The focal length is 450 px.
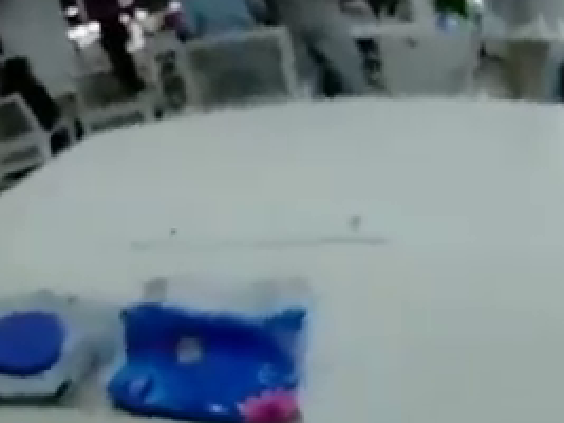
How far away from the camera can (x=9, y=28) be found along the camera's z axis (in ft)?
14.490

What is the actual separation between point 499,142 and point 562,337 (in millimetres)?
428

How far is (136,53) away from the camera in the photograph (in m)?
2.654

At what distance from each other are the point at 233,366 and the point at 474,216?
11.70 inches

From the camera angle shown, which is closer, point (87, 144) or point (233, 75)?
point (87, 144)

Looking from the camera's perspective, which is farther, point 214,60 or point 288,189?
point 214,60

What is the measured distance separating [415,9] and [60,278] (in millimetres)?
5451

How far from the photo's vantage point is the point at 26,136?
2.510 metres

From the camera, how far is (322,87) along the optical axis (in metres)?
2.603

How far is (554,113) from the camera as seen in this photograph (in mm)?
780

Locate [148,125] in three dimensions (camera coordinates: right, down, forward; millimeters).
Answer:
(-315, -219, 1059)

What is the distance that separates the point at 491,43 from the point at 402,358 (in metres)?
3.102

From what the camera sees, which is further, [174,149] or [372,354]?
[174,149]

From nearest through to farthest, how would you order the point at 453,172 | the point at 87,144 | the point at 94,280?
the point at 94,280 → the point at 453,172 → the point at 87,144

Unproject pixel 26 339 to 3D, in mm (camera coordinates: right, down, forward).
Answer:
(-216, 102, 325)

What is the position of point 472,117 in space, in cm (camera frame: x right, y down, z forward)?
(34.7, -18.4, 76.1)

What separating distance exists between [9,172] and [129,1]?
151.0 centimetres

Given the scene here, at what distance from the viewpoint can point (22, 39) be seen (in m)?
4.524

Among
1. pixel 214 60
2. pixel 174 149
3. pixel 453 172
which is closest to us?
pixel 453 172

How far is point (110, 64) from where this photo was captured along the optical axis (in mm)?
2548

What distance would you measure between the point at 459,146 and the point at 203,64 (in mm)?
1380

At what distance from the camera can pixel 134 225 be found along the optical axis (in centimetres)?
53.1

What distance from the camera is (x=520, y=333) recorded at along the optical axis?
281 millimetres
